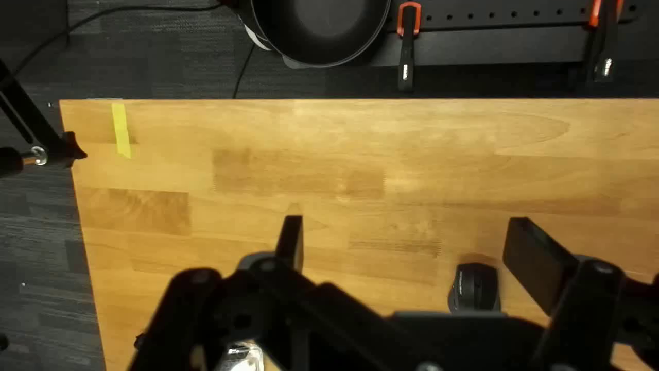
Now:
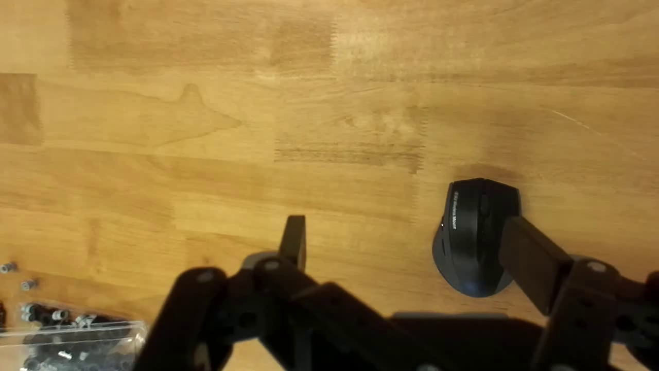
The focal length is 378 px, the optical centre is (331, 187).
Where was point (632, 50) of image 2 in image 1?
[556, 195]
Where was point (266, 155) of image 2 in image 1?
[343, 245]
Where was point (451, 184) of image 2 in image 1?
[458, 264]
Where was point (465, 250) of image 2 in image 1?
[467, 306]
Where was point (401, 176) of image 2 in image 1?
[428, 259]
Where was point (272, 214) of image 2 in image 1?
[347, 280]
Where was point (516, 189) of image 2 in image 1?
[496, 269]
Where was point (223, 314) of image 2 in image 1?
on the gripper
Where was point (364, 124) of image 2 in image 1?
[404, 229]
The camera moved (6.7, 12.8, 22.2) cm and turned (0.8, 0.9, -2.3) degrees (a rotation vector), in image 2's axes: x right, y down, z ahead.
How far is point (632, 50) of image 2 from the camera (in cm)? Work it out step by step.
In image 1: (556, 195)
Lens distortion: small
Corrected for the turn = (556, 195) rotated by (-0.8, -0.9, 2.3) degrees = (548, 209)
Disparity in y = 209 - 50 = 159 px
Pixels from centre = 209 - 187 = 22 px
Depth = (focal length * move down - pixels from centre * move ahead) / disparity = (378 * 12.8 - 22 * 22.2) / 159 = (4838.4 - 488.4) / 159 = 4350 / 159 = 27.4 cm
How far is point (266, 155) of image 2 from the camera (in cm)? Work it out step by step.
In image 1: (343, 245)
Lens distortion: small
Corrected for the turn = (343, 245) rotated by (-0.8, -0.9, 2.3) degrees = (335, 251)
Disparity in y = 251 - 155 = 96 px
Pixels from centre = 251 - 187 = 64 px
Depth = (focal length * move down - pixels from centre * move ahead) / disparity = (378 * 12.8 - 64 * 22.2) / 96 = (4838.4 - 1420.8) / 96 = 3417.6 / 96 = 35.6 cm
